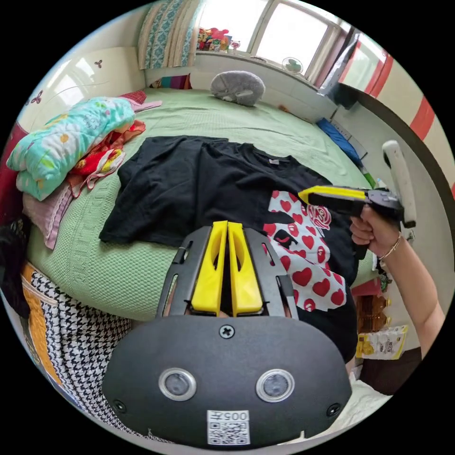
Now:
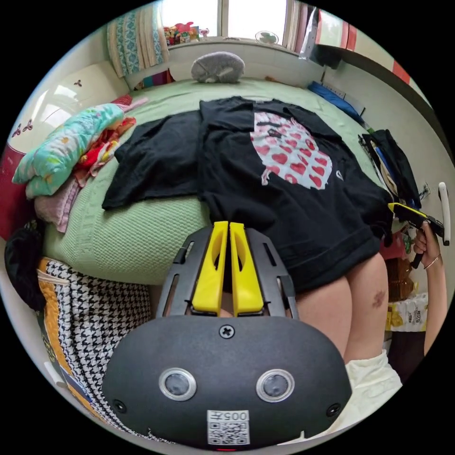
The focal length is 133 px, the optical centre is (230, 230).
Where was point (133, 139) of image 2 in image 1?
[142, 159]
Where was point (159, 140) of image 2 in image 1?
[171, 170]
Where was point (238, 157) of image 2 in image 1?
[251, 213]
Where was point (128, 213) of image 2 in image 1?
[130, 253]
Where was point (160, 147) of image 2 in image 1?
[172, 181]
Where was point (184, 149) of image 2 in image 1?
[198, 193]
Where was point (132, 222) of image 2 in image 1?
[136, 266]
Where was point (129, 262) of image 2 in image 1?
[130, 305]
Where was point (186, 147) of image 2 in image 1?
[201, 190]
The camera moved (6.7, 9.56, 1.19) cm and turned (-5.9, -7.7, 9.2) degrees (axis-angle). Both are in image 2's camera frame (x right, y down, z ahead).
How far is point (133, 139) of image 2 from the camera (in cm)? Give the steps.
Match in image 1: (142, 159)
Lens distortion: too large to triangulate
Depth by eye ≈ 31.1 cm
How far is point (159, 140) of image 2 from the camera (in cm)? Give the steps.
Match in image 1: (171, 170)
Lens distortion: too large to triangulate
Depth by eye ≈ 30.6 cm
